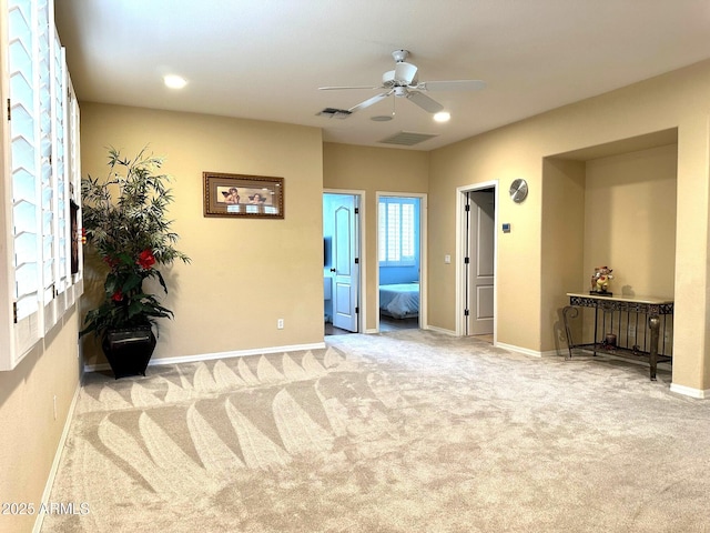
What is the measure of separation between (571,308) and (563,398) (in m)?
1.98

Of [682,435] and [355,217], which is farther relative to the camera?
[355,217]

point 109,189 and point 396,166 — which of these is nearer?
point 109,189

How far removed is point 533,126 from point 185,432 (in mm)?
4699

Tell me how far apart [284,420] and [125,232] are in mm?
2493

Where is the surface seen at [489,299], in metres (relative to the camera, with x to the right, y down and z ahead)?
(1.98, 0.48, 6.94)

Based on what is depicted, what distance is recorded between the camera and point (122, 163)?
462cm

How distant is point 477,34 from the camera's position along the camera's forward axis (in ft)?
10.9

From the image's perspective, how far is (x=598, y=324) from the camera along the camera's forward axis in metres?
5.48

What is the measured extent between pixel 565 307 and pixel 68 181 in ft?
16.4

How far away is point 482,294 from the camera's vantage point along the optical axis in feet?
22.5

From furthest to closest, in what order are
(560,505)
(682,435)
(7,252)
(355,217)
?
1. (355,217)
2. (682,435)
3. (560,505)
4. (7,252)

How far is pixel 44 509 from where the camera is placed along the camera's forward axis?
2168mm

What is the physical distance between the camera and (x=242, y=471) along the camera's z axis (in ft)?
8.48

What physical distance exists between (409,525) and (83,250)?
13.3 ft

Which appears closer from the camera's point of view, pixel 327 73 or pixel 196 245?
pixel 327 73

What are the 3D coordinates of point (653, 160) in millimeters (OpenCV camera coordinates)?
(3046, -1079, 4820)

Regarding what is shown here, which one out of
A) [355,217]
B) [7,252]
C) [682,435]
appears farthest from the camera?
[355,217]

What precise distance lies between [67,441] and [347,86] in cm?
357

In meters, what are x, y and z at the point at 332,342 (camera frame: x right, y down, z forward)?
(-0.30, 0.99, 6.19)

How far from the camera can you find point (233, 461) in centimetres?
271

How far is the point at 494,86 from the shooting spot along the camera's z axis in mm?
4355

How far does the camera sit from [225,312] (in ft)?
17.5
